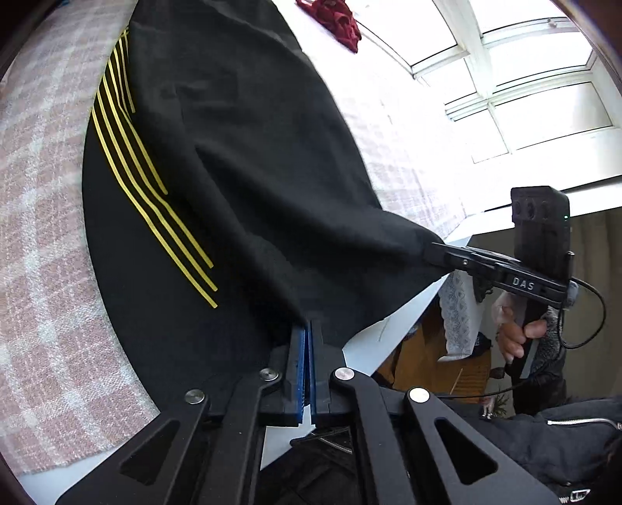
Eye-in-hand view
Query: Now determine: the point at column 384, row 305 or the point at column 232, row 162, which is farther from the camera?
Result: The point at column 384, row 305 sits farther back.
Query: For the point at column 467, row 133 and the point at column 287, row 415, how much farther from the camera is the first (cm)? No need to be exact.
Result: Around 105 centimeters, I think.
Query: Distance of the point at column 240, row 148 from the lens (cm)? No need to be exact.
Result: It's roughly 16 centimeters from the lens.
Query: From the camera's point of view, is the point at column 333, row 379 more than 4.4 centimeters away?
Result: yes
